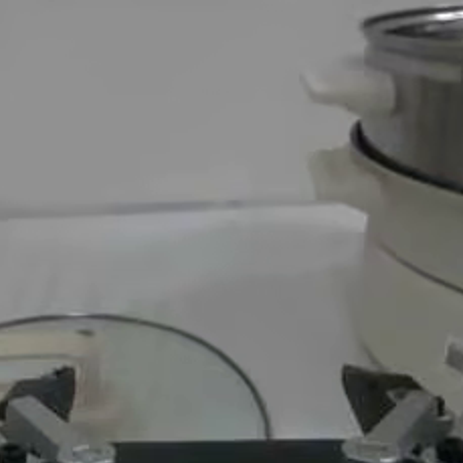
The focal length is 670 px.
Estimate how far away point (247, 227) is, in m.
0.689
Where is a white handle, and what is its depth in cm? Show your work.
Pixel: (346, 85)
Edge pixels: (306, 86), (395, 86)
Apparent size = 395 - 306 = 89 px
Actual size ≈ 4.9 cm
Depth = focal length · actual size / apparent size = 670 · 4.9 / 89 = 36.9 cm
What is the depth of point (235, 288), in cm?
56.7
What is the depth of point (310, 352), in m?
0.470
